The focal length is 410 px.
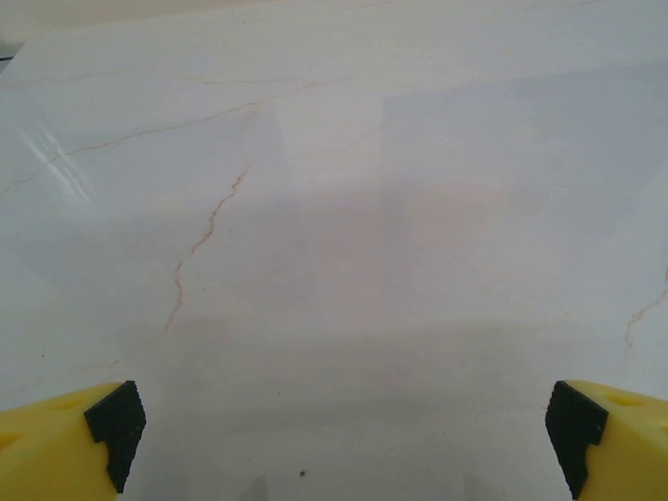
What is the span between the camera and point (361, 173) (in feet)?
0.708

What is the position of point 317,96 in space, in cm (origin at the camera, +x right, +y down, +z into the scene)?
(-1.1, -9.8, 26.3)

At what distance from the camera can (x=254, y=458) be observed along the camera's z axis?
0.138 m

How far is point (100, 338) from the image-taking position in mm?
170

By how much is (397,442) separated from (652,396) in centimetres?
8.8

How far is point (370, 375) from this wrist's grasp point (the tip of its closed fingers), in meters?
0.060

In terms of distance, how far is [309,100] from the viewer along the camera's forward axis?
0.261 meters

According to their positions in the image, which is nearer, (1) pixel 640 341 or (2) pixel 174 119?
(1) pixel 640 341

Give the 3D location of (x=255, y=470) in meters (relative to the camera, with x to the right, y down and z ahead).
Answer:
(-0.026, 0.073, 0.135)

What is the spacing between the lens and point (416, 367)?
0.151 metres

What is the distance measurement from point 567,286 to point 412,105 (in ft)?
0.457

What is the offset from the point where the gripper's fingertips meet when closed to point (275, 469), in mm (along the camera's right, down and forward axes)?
(-21, 38, 41)

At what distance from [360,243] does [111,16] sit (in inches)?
13.51

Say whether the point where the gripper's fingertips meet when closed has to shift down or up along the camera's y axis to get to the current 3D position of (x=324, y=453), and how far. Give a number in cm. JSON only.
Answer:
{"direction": "down", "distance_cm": 3.3}

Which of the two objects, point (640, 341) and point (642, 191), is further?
point (642, 191)

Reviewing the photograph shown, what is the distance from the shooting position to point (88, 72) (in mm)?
312

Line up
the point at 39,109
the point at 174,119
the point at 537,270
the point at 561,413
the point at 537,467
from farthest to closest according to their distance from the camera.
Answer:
the point at 39,109, the point at 174,119, the point at 537,270, the point at 537,467, the point at 561,413

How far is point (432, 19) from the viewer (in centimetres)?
31.2

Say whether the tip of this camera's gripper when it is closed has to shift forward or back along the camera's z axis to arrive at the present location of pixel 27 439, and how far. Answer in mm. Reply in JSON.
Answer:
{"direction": "back", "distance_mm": 27}

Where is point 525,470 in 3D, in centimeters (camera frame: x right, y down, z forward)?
(6.0, 7.0, 12.8)

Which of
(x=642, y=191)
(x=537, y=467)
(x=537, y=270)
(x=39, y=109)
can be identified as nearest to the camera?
(x=537, y=467)

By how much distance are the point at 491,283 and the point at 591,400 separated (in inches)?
3.74

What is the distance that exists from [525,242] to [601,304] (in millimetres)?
38

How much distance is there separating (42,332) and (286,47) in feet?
0.806

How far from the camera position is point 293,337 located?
163 millimetres

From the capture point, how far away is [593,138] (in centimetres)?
21.7

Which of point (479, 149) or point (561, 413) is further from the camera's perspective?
point (479, 149)
